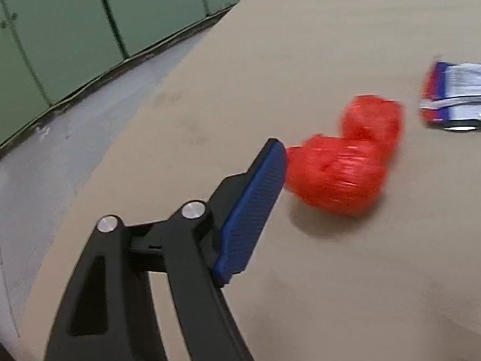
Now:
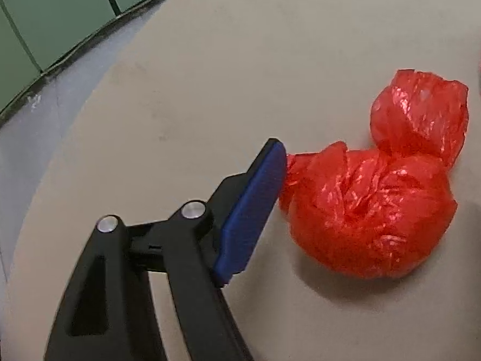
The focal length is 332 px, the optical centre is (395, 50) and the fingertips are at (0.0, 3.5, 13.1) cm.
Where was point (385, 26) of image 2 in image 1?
[356, 69]
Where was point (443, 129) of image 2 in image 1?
[383, 128]
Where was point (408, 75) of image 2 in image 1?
[362, 97]
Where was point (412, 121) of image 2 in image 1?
[362, 122]
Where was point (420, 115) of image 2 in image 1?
[367, 119]
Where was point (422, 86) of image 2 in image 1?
[368, 103]
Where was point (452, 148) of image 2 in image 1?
[387, 139]
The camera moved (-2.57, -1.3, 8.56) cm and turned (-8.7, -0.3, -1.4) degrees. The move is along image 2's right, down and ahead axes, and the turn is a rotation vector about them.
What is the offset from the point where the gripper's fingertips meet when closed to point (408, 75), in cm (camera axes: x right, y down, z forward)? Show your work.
In image 1: (362, 97)
Lens distortion: small
With the camera's turn undone = (362, 97) rotated by (8.7, 0.3, 1.4) degrees = (364, 45)
Parallax in x = 364 − 408 = -44 px
Pixels from centre = 364 − 395 = -31 px
Depth = (focal length × move right − pixels from centre × move ahead) ÷ parallax = (332 × (-2.57) − (-31) × 8.56) ÷ (-44) = (-853.24 − (-265.36)) ÷ (-44) = -587.88 ÷ (-44) = 13.4 cm
Right of the camera = (x − centre x) × depth ÷ focal length = (408 − 395) × 13.4 ÷ 332 = 0.5 cm
Down from the camera = (y − centre y) × depth ÷ focal length = (75 − 50) × 13.4 ÷ 332 = 1.0 cm
From the fingertips = (right, down, depth) − fingertips = (0.5, 1.0, 13.4) − (0.0, 3.5, 13.1) = (0.5, -2.5, 0.3) cm
Between the fingers? no
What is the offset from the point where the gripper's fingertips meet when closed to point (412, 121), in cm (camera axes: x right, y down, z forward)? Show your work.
In image 1: (362, 122)
Lens distortion: small
With the camera's turn undone = (362, 122) rotated by (8.7, 0.3, 1.4) degrees = (363, 70)
Parallax in y = 70 − 121 = -51 px
Pixels from centre = 70 − 50 = 20 px
Depth = (focal length × move down − pixels from centre × move ahead) ÷ parallax = (332 × (-1.3) − 20 × 8.56) ÷ (-51) = (-431.6 − 171.2) ÷ (-51) = -602.8 ÷ (-51) = 11.8 cm
Right of the camera = (x − centre x) × depth ÷ focal length = (412 − 395) × 11.8 ÷ 332 = 0.6 cm
Down from the camera = (y − centre y) × depth ÷ focal length = (121 − 50) × 11.8 ÷ 332 = 2.5 cm
From the fingertips = (right, down, depth) − fingertips = (0.6, 2.5, 11.8) − (0.0, 3.5, 13.1) = (0.6, -1.0, -1.3) cm
Between the fingers? maybe
